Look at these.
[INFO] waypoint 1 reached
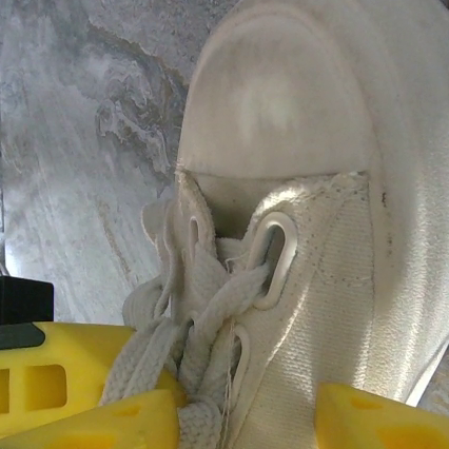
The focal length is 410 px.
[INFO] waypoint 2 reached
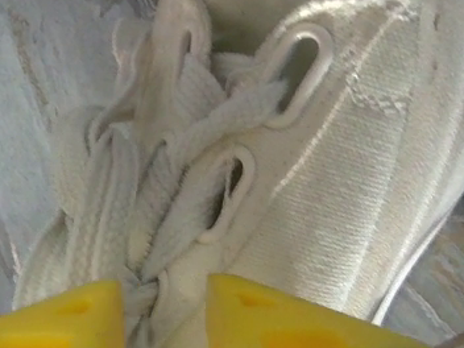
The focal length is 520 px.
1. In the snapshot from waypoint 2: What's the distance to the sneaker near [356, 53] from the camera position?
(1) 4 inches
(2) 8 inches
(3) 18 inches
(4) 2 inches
1
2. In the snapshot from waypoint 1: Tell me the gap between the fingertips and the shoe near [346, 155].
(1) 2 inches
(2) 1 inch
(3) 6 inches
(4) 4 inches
1
